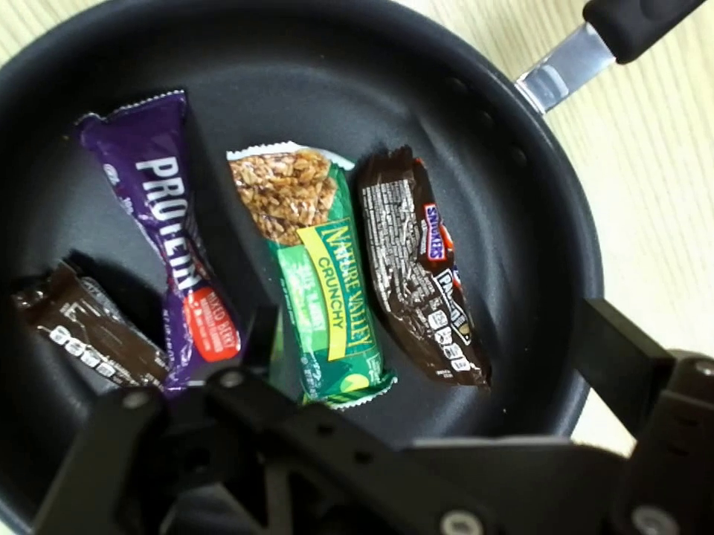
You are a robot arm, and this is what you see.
Question: What is the Euclidean distance between the point at (94, 158) and the point at (327, 44)? Use inches. Round it. Just the number.
Answer: 5

Question: How far off is the point at (94, 158) from whoever took this picture? Use inches. Round it. Just the number.
Answer: 10

Question: camera to the point at (642, 212) distance pls
Use inches. Round it. Just the number.
Answer: 11

Question: Is the point at (327, 44) nearer to the point the photo was taken from than the point at (96, 432)? Reply YES or NO.
Answer: NO.

Question: Estimate how far the point at (488, 318) lies from the point at (96, 432) in the physical scene. Use inches. Round it. Just the number.
Answer: 9

